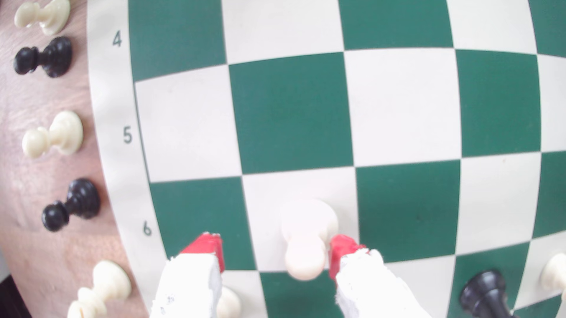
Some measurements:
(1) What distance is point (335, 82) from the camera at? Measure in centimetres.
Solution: 11.2 cm
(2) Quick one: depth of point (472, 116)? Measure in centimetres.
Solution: 11.0 cm
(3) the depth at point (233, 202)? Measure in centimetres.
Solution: 12.6 cm
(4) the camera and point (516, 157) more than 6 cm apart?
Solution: yes
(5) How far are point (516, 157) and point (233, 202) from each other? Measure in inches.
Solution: 4.2 in
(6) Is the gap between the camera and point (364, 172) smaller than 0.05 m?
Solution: no
